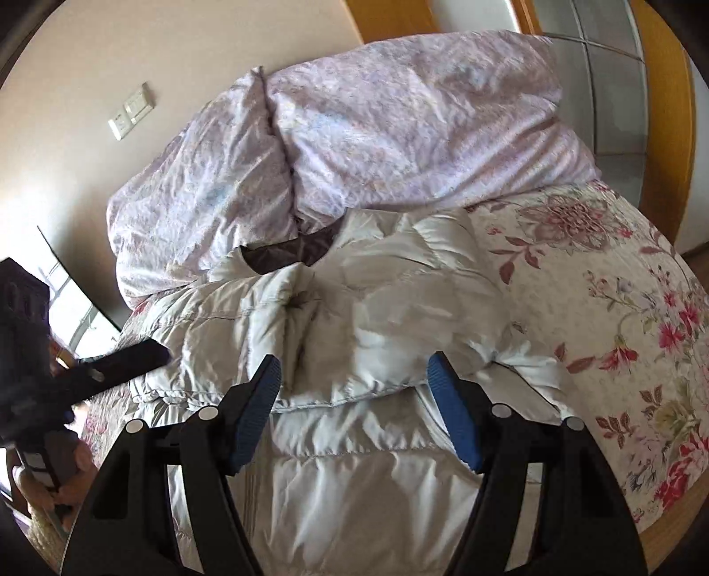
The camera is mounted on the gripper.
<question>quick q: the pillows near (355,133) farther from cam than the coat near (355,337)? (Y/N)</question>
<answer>Y</answer>
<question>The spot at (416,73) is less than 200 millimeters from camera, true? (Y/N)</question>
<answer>N</answer>
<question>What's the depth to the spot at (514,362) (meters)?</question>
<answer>Roughly 0.180 meters from the viewpoint.</answer>
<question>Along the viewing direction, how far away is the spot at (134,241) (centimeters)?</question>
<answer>I'd say 54.3 centimeters.</answer>
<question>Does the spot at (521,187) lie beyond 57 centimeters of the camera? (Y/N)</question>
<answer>N</answer>
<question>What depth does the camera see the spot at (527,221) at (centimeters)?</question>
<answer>Around 33.1 centimeters.</answer>
